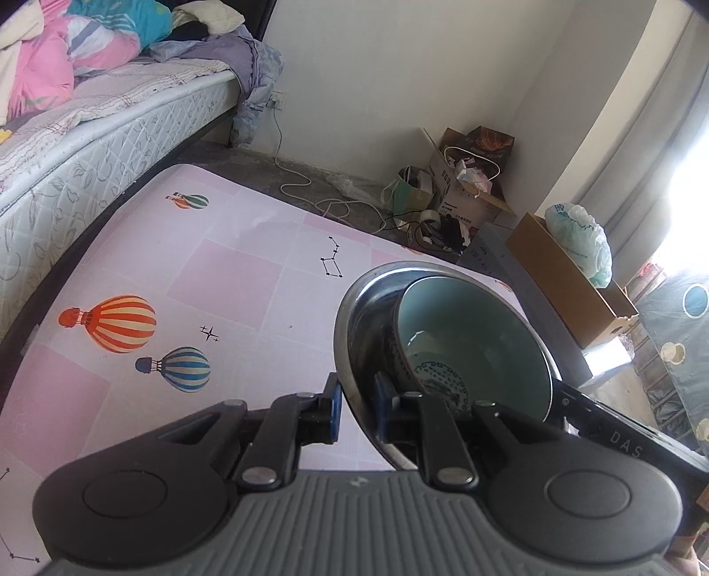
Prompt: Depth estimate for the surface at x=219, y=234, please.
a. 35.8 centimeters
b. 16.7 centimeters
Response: a. 35.8 centimeters

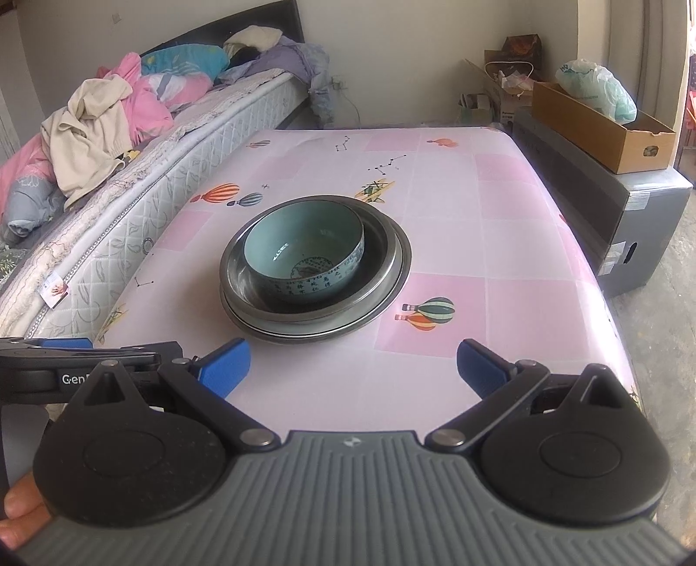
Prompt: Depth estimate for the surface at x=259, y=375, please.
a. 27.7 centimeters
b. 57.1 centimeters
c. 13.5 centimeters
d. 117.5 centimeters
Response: a. 27.7 centimeters

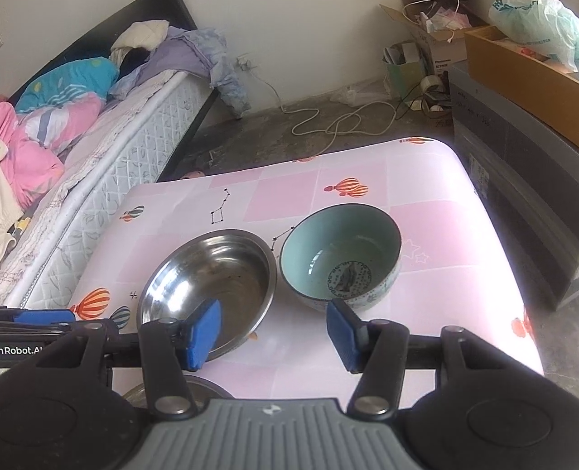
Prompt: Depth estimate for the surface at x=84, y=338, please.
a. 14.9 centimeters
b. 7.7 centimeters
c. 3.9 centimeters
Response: b. 7.7 centimeters

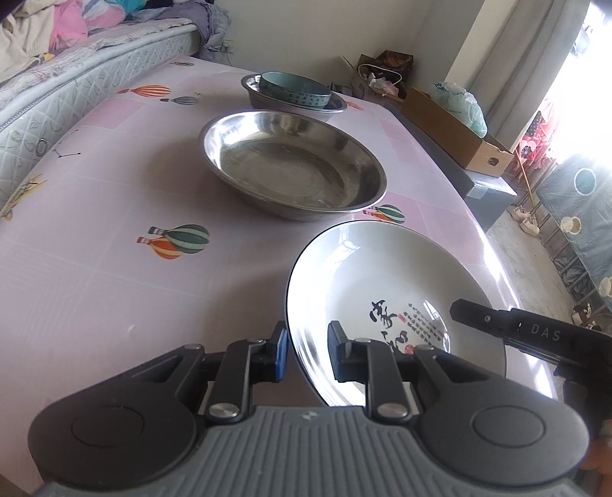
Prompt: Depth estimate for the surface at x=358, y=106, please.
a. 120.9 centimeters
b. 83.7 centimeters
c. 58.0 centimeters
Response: c. 58.0 centimeters

